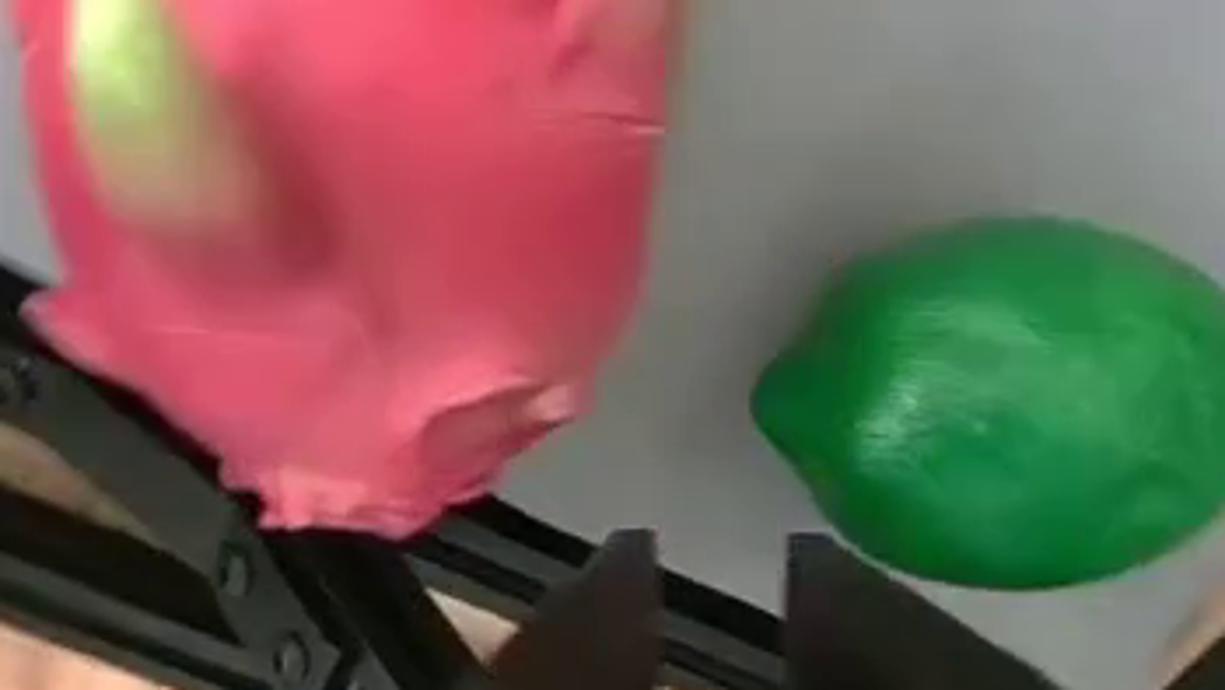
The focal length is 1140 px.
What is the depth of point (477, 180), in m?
0.134
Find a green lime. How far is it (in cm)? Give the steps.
Pixel: (1009, 401)
Opposite edges: (1008, 218), (1008, 590)
Apparent size = 590 - 218 = 372 px
True size ≈ 6.1 cm
Depth = focal length · true size / apparent size = 1140 · 6.1 / 372 = 18.7 cm
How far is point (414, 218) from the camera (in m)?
0.133
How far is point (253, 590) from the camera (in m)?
0.202
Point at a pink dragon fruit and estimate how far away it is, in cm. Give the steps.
Pixel: (348, 127)
Opposite edges: (33, 140), (659, 140)
Apparent size = 659 - 33 = 626 px
True size ≈ 7.5 cm
Depth = focal length · true size / apparent size = 1140 · 7.5 / 626 = 13.7 cm
